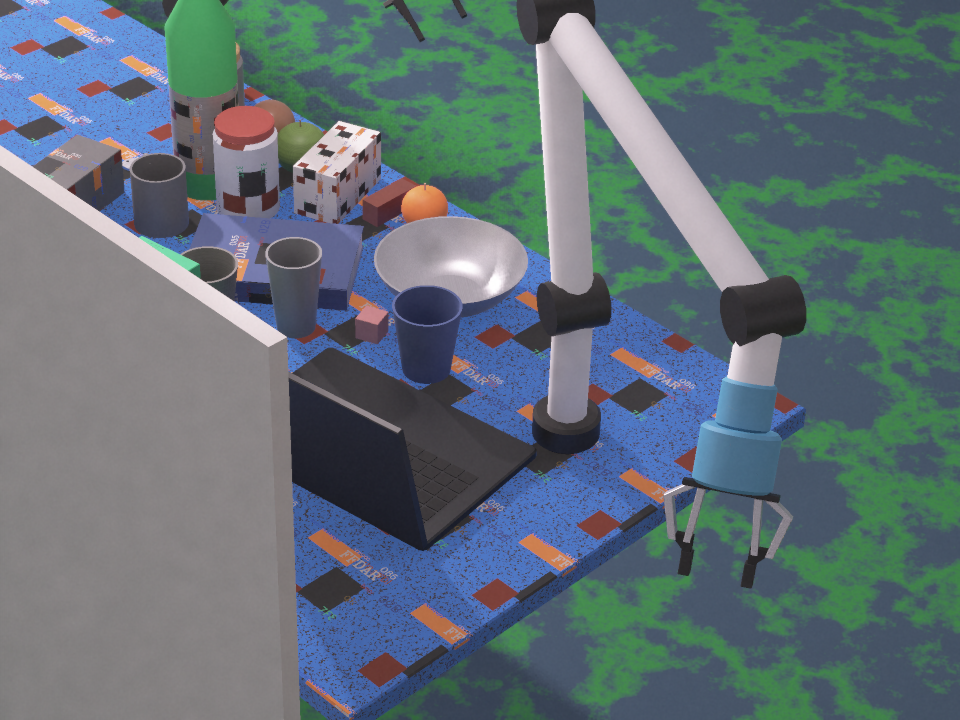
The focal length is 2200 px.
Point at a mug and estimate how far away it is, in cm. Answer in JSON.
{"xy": [159, 195], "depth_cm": 275.7}
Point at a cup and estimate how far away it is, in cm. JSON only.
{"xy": [426, 331], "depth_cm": 250.9}
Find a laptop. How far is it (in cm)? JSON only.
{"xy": [376, 453], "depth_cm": 224.6}
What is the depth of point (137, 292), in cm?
190.3
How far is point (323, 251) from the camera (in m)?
2.73
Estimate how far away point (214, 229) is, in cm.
275.9
